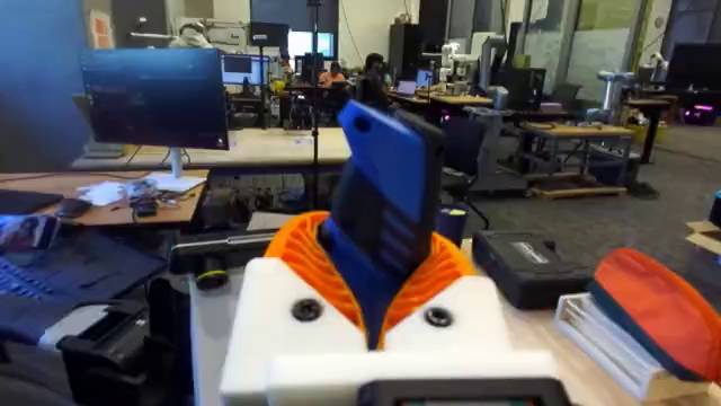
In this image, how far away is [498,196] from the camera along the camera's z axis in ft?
13.079

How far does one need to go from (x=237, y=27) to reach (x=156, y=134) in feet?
11.378

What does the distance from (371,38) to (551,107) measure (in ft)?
8.480

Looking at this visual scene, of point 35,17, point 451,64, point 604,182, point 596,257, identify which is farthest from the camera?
point 451,64

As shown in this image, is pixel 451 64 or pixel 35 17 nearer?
pixel 35 17

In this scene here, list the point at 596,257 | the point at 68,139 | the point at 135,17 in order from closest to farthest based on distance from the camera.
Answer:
the point at 68,139 < the point at 596,257 < the point at 135,17

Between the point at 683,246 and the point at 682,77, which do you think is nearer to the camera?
the point at 683,246

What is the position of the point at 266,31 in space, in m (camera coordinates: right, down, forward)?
(-1.018, -1.713, 4.240)

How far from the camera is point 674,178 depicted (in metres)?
4.860

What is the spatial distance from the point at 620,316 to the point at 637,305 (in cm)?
3.2

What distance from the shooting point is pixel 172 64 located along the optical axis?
4.491 ft

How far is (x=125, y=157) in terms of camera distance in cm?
177.4

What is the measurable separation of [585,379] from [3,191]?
1.640 m

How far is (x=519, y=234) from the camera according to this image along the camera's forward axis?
92.2cm

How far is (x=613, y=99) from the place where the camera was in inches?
170.89

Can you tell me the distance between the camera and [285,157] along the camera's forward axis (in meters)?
1.864

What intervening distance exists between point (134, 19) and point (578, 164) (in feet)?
15.348

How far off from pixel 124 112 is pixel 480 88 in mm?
3657

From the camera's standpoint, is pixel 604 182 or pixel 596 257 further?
pixel 604 182

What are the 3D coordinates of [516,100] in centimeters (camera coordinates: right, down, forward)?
(156.5, -100.0, 426.8)

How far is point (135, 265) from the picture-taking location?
0.854 m

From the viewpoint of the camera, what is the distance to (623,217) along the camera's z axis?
3.610 meters

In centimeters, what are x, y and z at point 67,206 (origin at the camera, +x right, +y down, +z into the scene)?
(-85.4, 2.7, 117.7)
